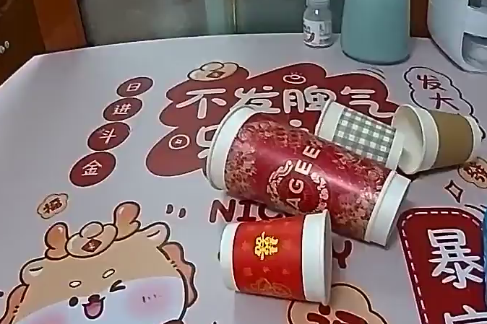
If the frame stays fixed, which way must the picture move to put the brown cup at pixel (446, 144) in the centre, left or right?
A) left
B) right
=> A
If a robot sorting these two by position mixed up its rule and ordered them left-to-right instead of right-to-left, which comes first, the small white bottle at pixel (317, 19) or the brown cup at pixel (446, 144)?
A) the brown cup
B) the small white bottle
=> B
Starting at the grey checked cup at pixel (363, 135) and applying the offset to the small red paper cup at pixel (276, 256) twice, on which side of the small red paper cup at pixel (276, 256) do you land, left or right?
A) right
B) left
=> B
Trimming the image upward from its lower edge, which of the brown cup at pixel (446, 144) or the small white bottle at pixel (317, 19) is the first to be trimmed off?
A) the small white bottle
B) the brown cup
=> B
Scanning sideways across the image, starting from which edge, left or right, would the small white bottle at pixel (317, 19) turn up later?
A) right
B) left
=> B
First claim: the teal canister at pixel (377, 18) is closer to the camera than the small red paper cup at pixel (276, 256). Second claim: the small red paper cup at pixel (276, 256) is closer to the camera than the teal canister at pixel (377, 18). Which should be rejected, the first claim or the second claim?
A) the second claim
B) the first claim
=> B
